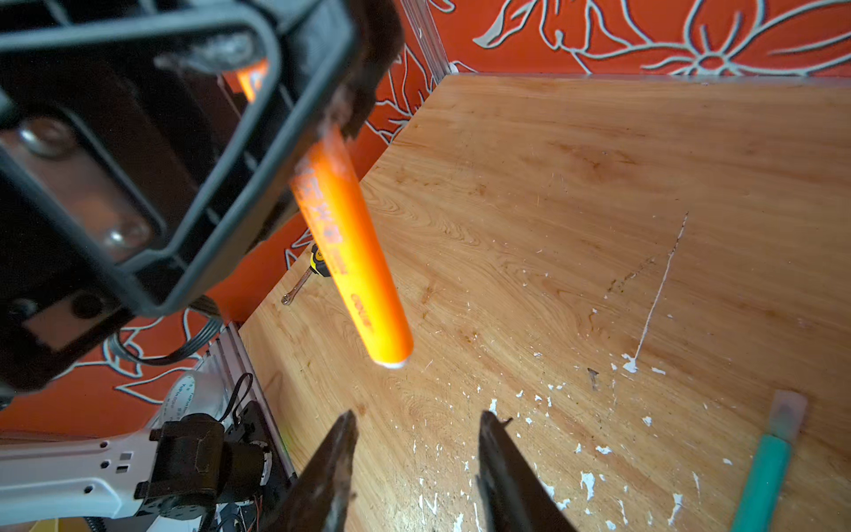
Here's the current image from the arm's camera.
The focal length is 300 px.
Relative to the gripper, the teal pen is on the right.
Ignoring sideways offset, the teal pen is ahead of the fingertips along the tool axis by 4.7 cm.
